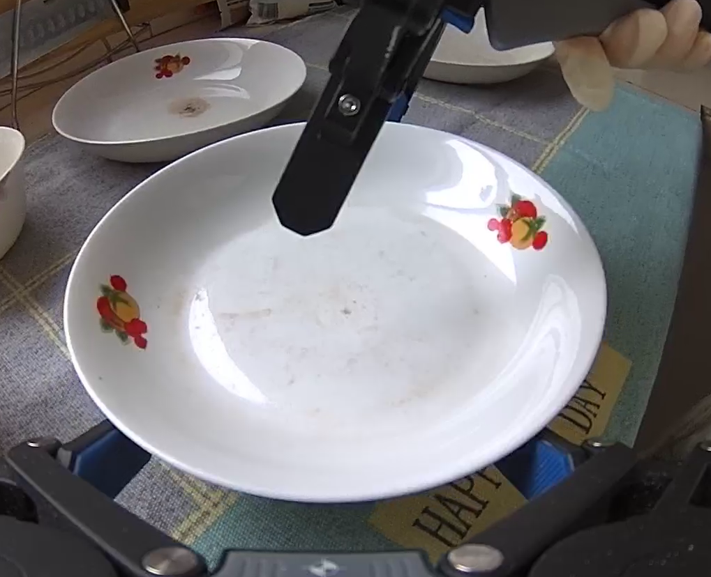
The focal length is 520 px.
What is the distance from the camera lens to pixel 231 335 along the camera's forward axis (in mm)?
166

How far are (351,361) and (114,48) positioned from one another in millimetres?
380

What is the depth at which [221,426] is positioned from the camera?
0.440 ft

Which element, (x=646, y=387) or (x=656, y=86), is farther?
(x=656, y=86)

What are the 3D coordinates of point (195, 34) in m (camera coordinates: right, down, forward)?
(-0.172, -0.278, 0.500)

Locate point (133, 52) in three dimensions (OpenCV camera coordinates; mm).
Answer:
(-195, -210, 397)

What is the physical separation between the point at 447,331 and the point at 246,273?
0.244 feet

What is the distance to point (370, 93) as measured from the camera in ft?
0.38

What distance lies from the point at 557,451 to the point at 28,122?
440 millimetres

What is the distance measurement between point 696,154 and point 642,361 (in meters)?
0.25

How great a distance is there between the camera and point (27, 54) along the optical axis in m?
0.32

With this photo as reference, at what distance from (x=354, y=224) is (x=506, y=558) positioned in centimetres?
15.8

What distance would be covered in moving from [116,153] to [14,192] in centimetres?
6.9

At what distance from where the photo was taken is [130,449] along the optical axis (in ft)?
0.37

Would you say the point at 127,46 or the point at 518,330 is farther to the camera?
the point at 127,46

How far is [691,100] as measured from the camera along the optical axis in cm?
42.8

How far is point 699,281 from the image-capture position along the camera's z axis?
55.3 cm

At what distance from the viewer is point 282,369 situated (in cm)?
15.6

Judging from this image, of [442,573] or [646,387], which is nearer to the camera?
[442,573]

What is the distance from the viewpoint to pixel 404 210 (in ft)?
0.69

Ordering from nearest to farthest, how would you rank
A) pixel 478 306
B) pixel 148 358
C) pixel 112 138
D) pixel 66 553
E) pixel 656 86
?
pixel 66 553 < pixel 148 358 < pixel 478 306 < pixel 112 138 < pixel 656 86

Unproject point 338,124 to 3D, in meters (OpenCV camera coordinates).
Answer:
(-0.004, -0.039, 0.120)

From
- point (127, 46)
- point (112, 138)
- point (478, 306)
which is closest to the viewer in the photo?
point (478, 306)
